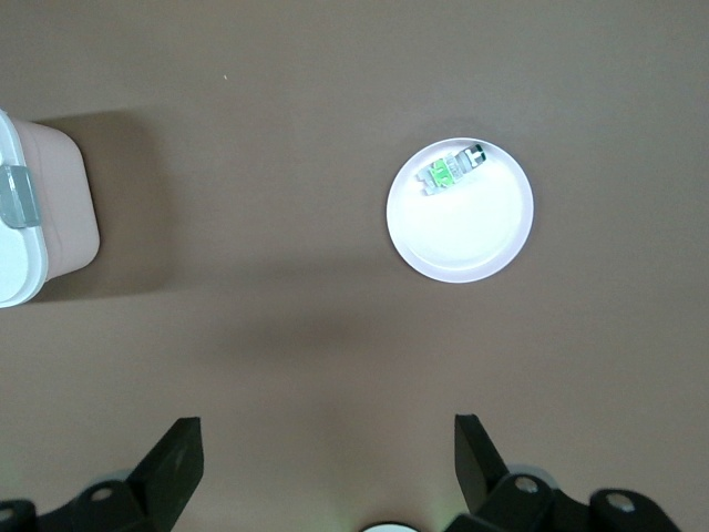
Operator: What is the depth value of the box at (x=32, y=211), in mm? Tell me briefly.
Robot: The box at (x=32, y=211) appears at a camera distance of 466 mm.
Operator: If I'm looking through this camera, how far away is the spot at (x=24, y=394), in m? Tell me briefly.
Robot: Measured from the camera, the spot at (x=24, y=394) is 0.685 m away.
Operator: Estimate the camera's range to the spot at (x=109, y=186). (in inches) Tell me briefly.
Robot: Along the camera's viewing axis, the spot at (x=109, y=186) is 23.8 in out.
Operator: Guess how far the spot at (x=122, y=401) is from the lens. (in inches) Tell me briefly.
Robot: The spot at (x=122, y=401) sits 26.4 in from the camera.
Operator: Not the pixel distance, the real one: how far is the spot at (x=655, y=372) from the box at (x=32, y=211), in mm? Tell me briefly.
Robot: A string stretched from the spot at (x=655, y=372) to the box at (x=32, y=211) would measure 800 mm.
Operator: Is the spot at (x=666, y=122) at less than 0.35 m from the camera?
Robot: Nope
